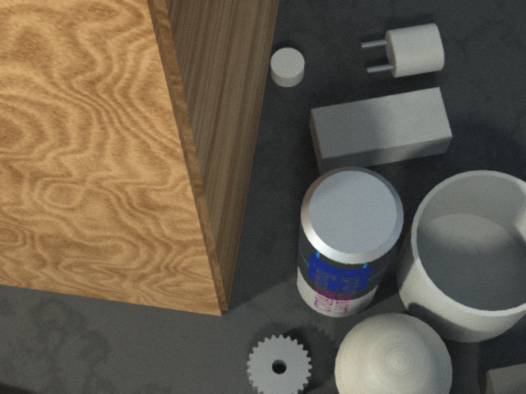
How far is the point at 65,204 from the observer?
1.469ft

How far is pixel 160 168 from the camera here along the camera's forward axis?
15.10 inches

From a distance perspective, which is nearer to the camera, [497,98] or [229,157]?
[229,157]

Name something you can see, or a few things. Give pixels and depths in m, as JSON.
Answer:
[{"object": "ball", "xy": [393, 358], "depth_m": 0.546}, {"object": "can", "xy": [346, 239], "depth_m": 0.501}]

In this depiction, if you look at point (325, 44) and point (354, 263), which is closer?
point (354, 263)

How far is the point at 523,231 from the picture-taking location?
24.21 inches

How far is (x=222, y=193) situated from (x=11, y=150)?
0.13 meters

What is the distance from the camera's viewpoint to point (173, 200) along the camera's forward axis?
419 mm

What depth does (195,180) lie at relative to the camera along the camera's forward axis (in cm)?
40.3

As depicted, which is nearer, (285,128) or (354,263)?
(354,263)

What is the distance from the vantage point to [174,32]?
291mm

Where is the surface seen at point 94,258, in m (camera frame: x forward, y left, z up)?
(0.532, 0.091, -0.033)

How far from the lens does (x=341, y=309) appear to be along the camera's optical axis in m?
0.60

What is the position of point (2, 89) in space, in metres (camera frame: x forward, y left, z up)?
(0.333, 0.088, 0.036)

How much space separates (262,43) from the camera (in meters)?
0.61

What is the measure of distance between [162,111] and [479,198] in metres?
0.33

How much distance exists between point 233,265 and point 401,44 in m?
0.19

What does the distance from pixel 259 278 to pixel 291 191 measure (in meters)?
0.06
